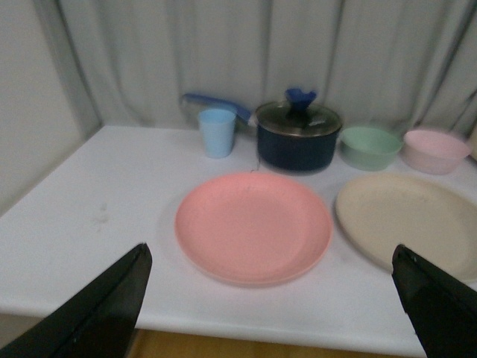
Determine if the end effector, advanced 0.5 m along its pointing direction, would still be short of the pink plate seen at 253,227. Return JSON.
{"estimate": false}
